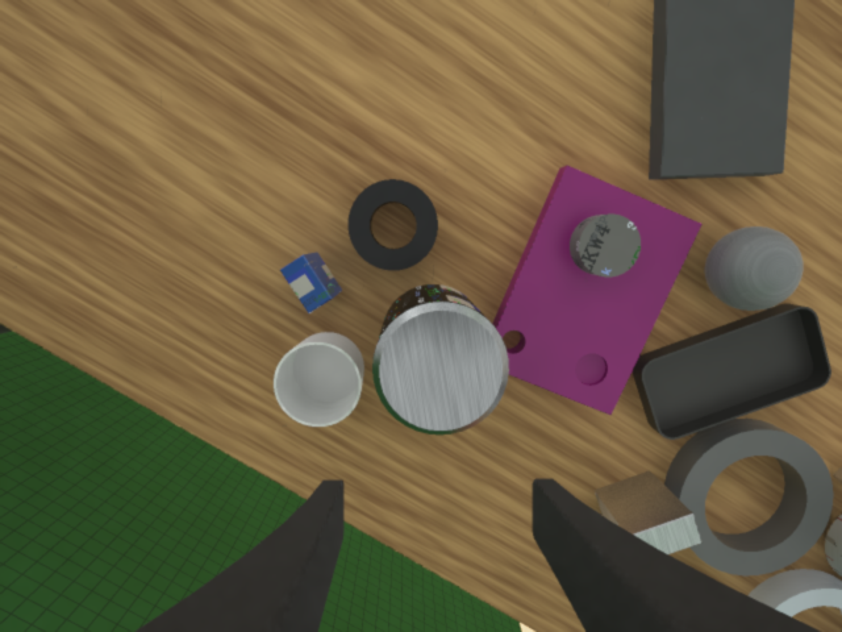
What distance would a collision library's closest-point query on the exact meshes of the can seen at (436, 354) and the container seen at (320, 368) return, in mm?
15 millimetres
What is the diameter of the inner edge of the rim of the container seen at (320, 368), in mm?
54 millimetres
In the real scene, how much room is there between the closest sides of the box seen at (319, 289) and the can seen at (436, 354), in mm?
36 millimetres
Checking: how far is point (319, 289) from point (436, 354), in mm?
95 millimetres
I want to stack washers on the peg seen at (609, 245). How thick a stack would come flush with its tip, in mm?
21 millimetres
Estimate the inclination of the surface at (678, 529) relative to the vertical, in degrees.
90 deg
